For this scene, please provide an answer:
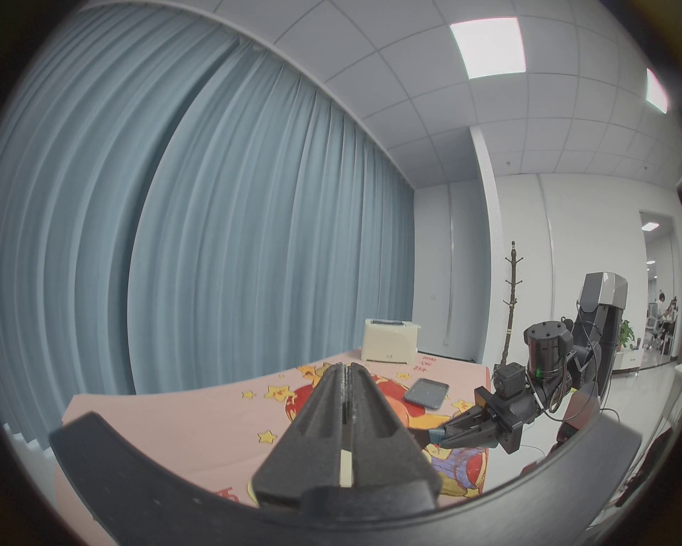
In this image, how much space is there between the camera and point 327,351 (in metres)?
1.42

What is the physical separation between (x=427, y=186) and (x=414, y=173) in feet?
1.51

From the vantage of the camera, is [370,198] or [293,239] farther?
[370,198]

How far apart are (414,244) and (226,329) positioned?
2891 mm

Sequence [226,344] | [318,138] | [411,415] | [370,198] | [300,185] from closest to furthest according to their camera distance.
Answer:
[411,415], [226,344], [300,185], [318,138], [370,198]

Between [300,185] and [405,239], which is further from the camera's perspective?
[405,239]

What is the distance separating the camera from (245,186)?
3.002ft

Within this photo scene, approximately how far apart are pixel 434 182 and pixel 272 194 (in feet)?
9.17

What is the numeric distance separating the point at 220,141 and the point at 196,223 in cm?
48.1

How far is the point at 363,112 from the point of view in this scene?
1.60 m

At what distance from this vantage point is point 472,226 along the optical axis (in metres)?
2.38

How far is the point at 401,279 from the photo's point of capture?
2.49 m

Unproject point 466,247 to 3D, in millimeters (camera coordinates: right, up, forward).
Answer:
(1880, 368, 2432)

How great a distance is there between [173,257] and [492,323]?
2.22 metres

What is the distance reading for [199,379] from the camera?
72.7cm

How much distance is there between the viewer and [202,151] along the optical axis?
0.70 m

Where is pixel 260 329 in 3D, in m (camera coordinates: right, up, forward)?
(-0.462, -0.330, 0.994)

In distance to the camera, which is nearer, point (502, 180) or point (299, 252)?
point (299, 252)

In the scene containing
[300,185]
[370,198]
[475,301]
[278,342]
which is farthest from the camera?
[475,301]

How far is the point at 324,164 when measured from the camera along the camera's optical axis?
4.531 ft

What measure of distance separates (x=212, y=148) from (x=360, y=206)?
134.1cm

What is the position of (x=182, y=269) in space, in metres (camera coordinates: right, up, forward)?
(-0.720, 0.012, 0.686)

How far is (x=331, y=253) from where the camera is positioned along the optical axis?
57.04 inches
